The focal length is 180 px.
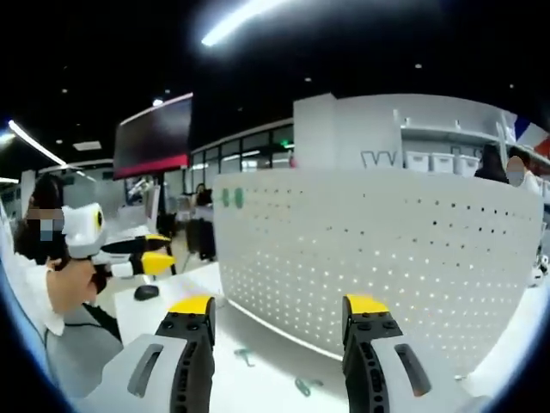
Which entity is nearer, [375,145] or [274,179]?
[274,179]

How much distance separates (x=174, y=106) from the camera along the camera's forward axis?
24.34 inches

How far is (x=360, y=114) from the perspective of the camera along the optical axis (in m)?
2.322

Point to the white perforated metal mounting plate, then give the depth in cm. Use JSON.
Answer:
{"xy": [378, 258], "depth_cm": 22.4}

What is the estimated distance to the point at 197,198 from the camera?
9.691 feet

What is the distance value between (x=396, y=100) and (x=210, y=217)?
3393mm

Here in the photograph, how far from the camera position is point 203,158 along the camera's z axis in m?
5.167

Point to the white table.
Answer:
(266, 378)

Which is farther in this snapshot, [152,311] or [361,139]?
[361,139]

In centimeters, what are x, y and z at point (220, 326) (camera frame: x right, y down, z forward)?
(-14.8, 28.9, 38.4)

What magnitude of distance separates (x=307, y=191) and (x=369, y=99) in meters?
2.912

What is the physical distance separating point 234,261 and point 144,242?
0.235 m

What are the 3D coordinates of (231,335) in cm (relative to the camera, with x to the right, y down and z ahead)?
(-11.2, 29.5, 35.6)

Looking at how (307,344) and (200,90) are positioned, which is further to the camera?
(200,90)

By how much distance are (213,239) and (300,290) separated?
2.586 meters

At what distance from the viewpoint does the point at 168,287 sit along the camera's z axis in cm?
52.8

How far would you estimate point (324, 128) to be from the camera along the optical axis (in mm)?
2560

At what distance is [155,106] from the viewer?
62.5 centimetres

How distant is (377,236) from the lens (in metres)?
0.223
